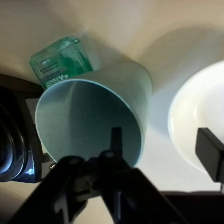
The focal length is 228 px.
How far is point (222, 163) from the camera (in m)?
0.127
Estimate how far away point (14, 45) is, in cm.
30.9
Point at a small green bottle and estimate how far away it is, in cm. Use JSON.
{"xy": [60, 60], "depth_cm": 25.4}
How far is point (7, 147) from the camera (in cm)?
32.4
